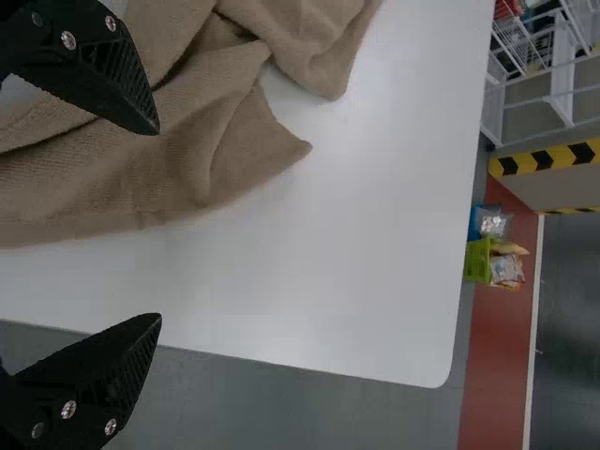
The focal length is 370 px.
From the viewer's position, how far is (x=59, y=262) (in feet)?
0.821

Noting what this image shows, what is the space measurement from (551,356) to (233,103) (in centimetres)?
338.2

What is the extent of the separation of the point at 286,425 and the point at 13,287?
4.151 ft

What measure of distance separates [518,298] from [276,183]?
105.98 inches

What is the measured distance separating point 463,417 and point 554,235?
1839mm

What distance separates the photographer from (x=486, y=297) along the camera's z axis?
2.244 meters

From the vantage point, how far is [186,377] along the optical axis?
109.7 cm

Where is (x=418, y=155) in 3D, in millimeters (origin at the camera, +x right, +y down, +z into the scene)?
(160, -95, 516)

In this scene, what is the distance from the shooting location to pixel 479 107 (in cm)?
63.5

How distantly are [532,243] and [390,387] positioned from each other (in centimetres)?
178.8

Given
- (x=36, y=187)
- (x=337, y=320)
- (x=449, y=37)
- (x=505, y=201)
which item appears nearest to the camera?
(x=36, y=187)

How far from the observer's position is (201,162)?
0.311 metres

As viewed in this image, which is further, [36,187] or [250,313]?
[250,313]

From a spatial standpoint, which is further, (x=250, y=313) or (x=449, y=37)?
(x=449, y=37)

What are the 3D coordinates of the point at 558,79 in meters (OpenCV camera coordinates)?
(1.294, -0.734, 1.863)

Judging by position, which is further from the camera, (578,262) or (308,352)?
(578,262)

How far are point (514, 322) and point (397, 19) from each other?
2.520 metres

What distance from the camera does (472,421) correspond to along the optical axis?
205.9 centimetres

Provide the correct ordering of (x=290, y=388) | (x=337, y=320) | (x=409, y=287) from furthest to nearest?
1. (x=290, y=388)
2. (x=409, y=287)
3. (x=337, y=320)

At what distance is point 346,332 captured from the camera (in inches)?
16.03

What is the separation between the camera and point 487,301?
2249mm

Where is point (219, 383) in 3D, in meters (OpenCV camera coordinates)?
(-0.266, 0.509, 1.159)

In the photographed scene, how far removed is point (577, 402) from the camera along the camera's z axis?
310.0 centimetres
